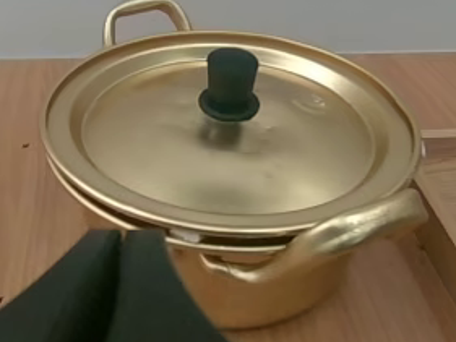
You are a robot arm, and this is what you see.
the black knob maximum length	3.2 cm.
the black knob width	2.0 cm.
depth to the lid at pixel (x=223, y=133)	27.4 cm.
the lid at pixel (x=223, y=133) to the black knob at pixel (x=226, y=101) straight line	1.6 cm.
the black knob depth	28.2 cm.
